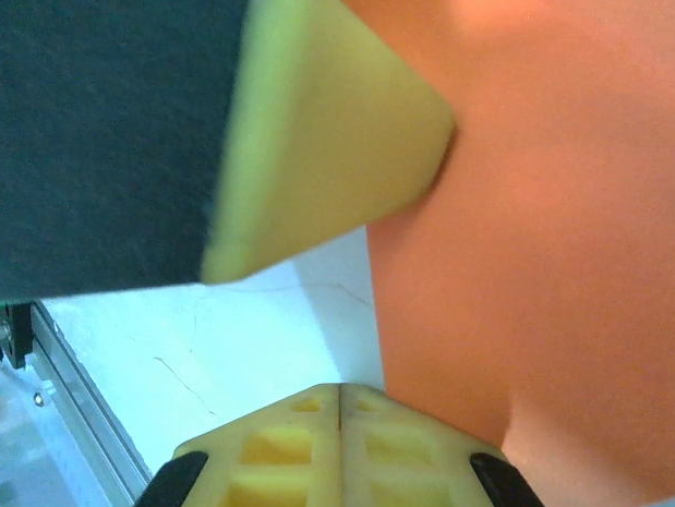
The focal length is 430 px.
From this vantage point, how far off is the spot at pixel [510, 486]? ~5.7 centimeters.
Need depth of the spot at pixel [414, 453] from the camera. ~7.3 centimeters.
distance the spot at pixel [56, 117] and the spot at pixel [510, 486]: ~6.8 centimeters.
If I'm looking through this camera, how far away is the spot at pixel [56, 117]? ~3.9 centimeters.
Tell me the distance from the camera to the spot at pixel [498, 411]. ~7.4 centimeters.
